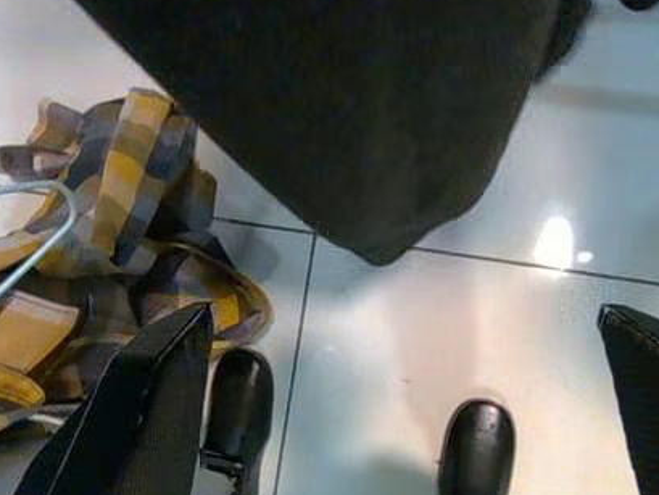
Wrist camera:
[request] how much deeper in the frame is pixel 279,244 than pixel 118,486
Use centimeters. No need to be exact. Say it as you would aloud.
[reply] sixty-four centimetres
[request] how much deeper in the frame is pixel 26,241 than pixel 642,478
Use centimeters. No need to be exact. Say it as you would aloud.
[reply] thirty-six centimetres
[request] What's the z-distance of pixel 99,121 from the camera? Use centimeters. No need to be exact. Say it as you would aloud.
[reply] sixty-six centimetres
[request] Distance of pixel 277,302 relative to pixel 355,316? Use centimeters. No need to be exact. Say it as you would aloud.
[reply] nine centimetres
